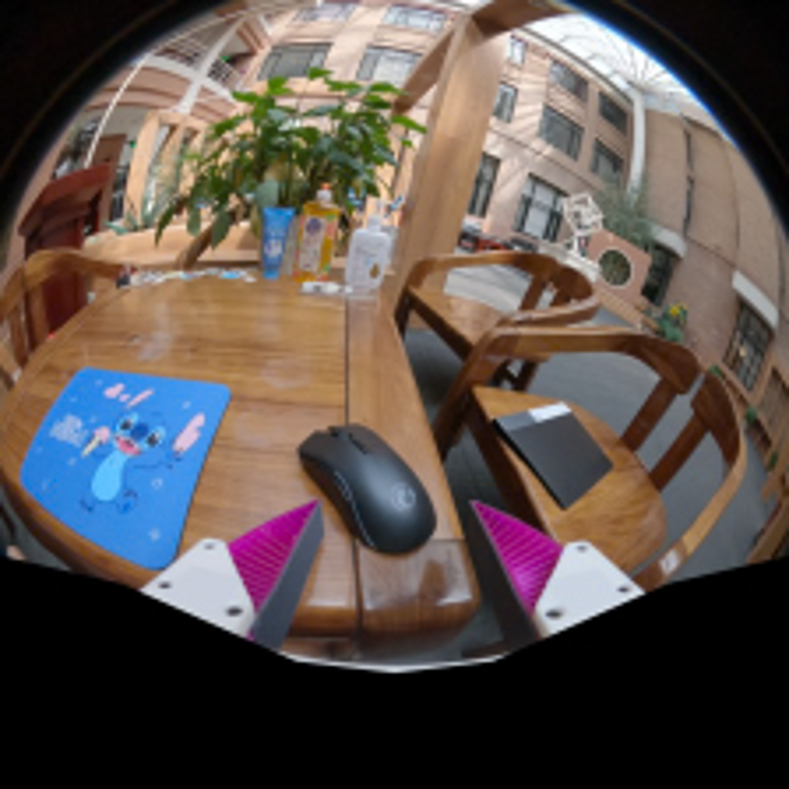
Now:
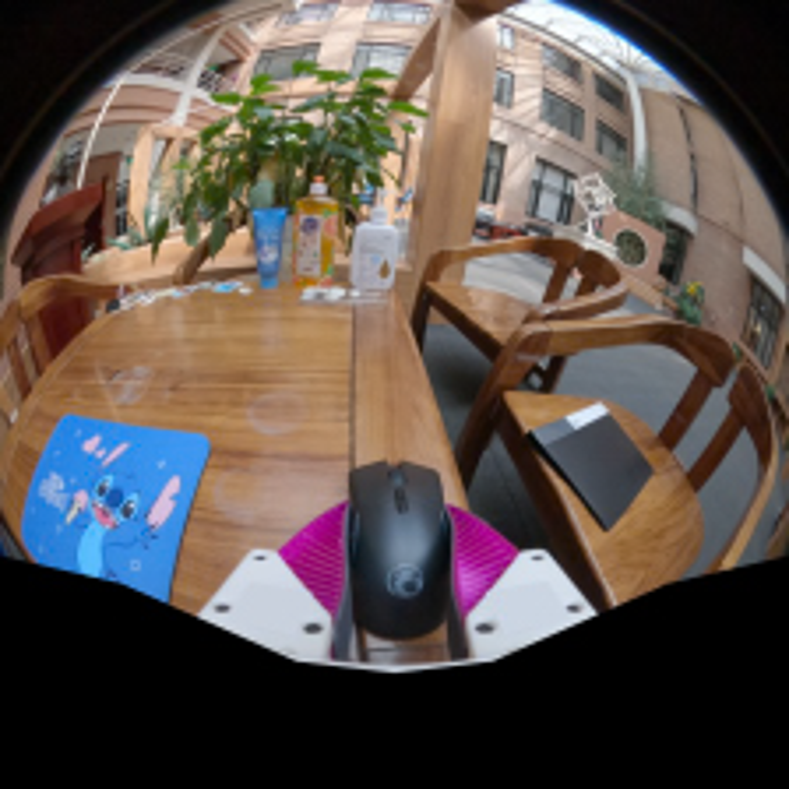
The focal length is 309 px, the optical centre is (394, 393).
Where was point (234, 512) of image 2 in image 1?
[252, 440]
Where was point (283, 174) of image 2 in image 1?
[286, 175]
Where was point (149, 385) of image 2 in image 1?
[170, 347]
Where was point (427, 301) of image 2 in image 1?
[409, 304]
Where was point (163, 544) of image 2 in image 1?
[187, 464]
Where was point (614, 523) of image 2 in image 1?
[572, 503]
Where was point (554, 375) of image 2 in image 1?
[526, 380]
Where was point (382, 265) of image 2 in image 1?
[372, 267]
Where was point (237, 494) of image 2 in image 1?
[255, 428]
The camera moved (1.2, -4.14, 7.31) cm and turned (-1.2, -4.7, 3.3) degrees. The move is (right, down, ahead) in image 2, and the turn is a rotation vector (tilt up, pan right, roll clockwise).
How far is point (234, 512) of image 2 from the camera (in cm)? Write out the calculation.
Match in image 1: (252, 440)
Lens distortion: too large to triangulate
Depth ≈ 18.4 cm
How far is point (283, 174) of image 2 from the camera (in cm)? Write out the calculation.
Match in image 1: (286, 175)
Lens distortion: too large to triangulate
Depth ≈ 72.8 cm
